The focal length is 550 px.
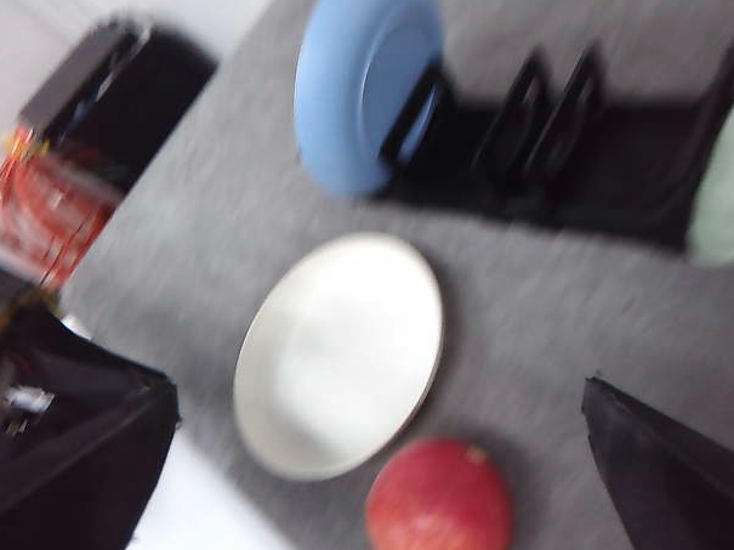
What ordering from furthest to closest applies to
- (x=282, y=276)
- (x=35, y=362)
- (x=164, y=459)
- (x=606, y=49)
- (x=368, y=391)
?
(x=282, y=276), (x=606, y=49), (x=368, y=391), (x=35, y=362), (x=164, y=459)

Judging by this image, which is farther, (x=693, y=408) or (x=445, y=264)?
(x=445, y=264)

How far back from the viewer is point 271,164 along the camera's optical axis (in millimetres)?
669

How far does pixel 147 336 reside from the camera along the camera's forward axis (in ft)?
2.090

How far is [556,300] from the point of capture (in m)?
0.371

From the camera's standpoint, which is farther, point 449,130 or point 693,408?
point 449,130

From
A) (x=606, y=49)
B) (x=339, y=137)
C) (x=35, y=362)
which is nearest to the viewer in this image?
(x=35, y=362)

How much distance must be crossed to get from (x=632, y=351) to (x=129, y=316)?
22.60 inches

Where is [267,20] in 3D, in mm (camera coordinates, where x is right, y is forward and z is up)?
(-161, 895, 415)

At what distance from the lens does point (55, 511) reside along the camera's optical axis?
8.0 cm

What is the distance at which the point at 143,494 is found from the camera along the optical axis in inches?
4.10

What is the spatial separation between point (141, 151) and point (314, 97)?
1.435 metres

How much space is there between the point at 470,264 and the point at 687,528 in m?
0.349

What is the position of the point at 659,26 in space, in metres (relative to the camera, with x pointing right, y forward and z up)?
(0.234, 0.432, 0.199)

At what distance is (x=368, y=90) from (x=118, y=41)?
4.668ft

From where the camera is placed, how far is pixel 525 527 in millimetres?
317

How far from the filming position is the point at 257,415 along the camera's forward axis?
1.497 ft

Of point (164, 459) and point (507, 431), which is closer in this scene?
point (164, 459)

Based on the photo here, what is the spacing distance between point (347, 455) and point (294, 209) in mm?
293

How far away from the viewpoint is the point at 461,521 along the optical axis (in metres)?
0.281

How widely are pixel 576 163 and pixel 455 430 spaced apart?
213 mm

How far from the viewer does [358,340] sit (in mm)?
450

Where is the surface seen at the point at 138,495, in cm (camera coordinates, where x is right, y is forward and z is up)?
(-4.2, 10.2, -4.0)
